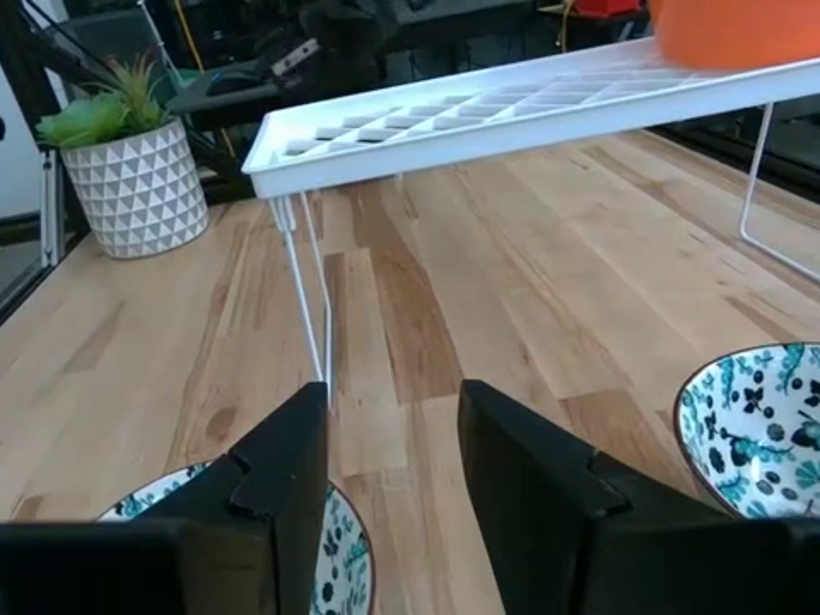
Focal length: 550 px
Which half of the frame is the better place to drop a tool that must not touch the part of the patterned bowl near 778,407, right or left?
=> left
If an object sitting exactly at the photo's centre swapped places with the patterned bowl near 778,407, which way would the patterned bowl near 778,407 move, left or right?
=> left
